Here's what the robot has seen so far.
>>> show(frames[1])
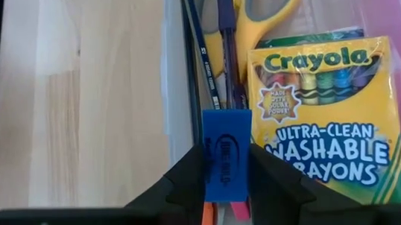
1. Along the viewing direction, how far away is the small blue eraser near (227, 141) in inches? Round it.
4 inches
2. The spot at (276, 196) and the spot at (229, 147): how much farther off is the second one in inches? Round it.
1 inch
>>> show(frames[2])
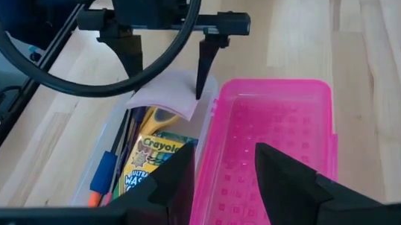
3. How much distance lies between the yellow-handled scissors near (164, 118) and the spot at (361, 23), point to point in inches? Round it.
14 inches
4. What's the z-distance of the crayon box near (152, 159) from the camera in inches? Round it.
11 inches
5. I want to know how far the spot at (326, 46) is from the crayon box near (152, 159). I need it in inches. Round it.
12 inches
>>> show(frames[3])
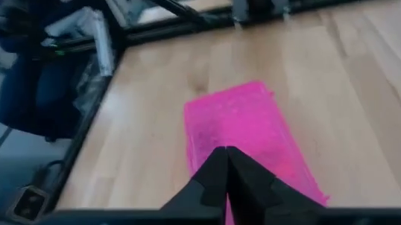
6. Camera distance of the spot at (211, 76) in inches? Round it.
18 inches
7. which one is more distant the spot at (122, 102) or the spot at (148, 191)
The spot at (122, 102)
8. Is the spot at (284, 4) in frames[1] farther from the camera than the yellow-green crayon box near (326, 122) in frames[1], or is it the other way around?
The spot at (284, 4) in frames[1]
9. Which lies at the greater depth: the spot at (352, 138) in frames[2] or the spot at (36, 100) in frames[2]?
The spot at (36, 100) in frames[2]
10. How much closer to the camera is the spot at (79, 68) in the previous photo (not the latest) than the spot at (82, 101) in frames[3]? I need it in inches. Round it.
3 inches
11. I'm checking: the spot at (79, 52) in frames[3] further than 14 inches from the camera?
Yes
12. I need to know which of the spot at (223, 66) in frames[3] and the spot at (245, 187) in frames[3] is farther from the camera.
The spot at (223, 66) in frames[3]
